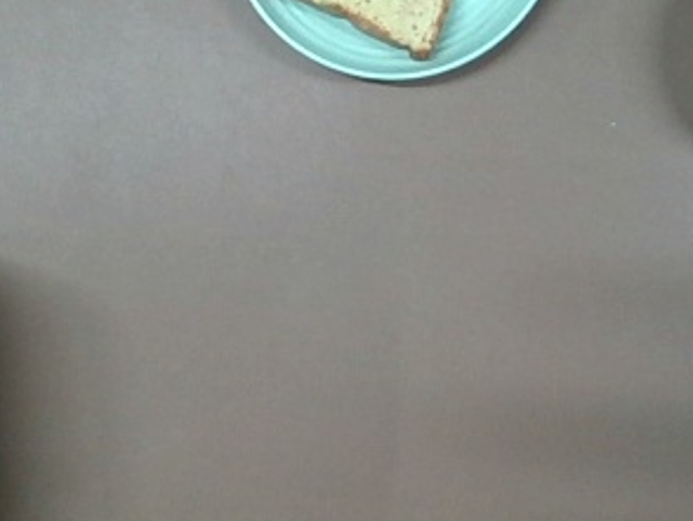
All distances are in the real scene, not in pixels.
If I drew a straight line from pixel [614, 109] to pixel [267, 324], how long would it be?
25.3 cm
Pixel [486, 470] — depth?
58.1 cm
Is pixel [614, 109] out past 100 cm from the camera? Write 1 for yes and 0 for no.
0
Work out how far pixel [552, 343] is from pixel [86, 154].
31.8 cm
